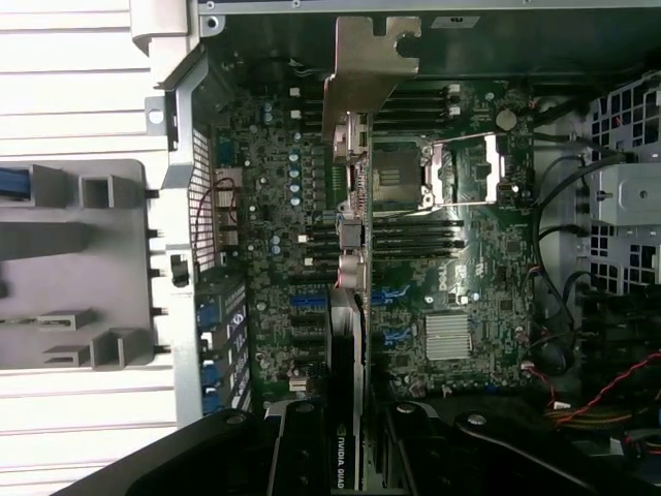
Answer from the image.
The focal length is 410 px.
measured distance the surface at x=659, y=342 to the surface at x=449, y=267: 17.8 cm
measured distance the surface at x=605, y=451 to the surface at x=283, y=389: 28.5 cm
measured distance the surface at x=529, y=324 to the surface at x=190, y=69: 37.6 cm
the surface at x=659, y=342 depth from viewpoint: 33.0 cm
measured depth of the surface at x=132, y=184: 39.9 cm
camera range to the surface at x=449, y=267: 40.1 cm
